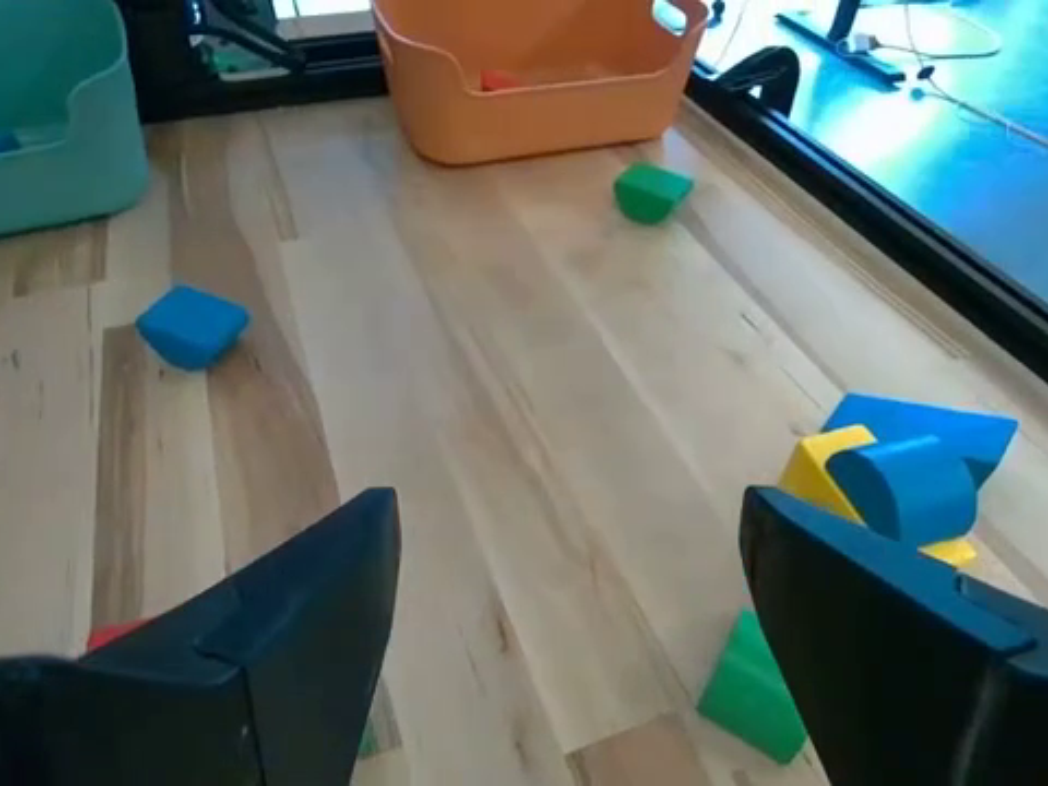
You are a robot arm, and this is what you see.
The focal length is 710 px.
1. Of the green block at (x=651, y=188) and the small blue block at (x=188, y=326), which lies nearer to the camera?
the small blue block
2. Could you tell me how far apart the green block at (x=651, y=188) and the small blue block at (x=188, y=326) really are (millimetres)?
about 251 millimetres
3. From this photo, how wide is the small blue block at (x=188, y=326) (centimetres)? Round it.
about 3 centimetres
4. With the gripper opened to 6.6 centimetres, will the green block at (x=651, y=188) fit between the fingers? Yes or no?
yes
